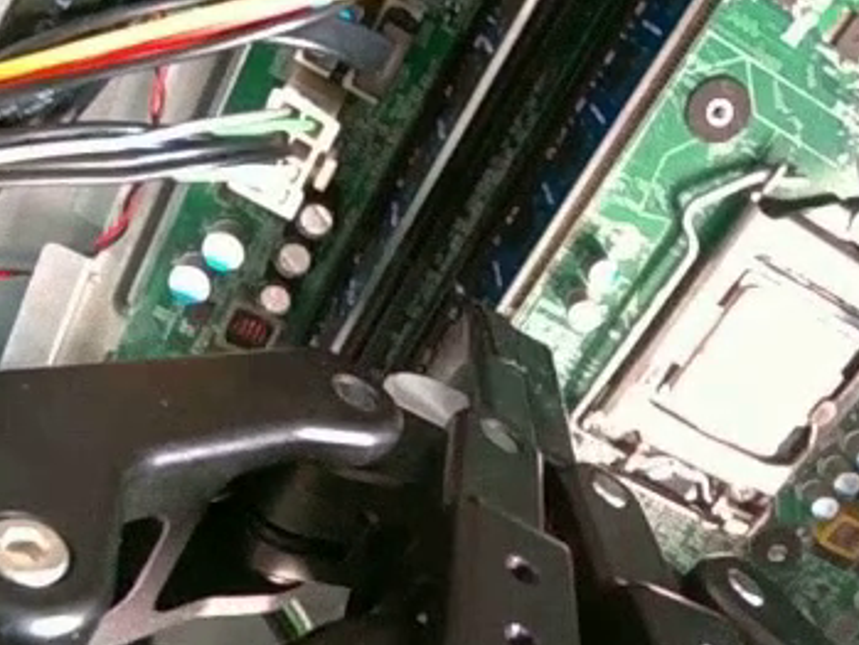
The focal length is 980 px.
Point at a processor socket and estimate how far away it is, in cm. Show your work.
Position in the image: (764, 345)
Opposite edges: (646, 478), (853, 247)
Apparent span = sqrt((853 - 646)^2 + (478 - 247)^2) = 310 px
True span ≈ 6.3 cm
Distance = focal length * true span / apparent span = 980 * 6.3 / 310 = 19.9 cm
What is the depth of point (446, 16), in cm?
16.7
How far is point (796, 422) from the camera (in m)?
0.206
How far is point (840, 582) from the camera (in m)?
0.235
